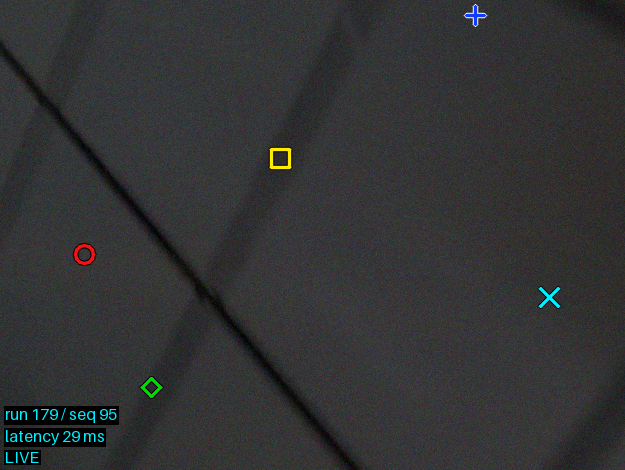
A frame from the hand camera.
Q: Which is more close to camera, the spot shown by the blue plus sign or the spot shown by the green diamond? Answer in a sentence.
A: The spot shown by the blue plus sign is closer.
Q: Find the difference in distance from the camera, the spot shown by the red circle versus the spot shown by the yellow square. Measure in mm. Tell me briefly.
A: 52 mm behind.
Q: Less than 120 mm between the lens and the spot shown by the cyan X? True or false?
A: False.
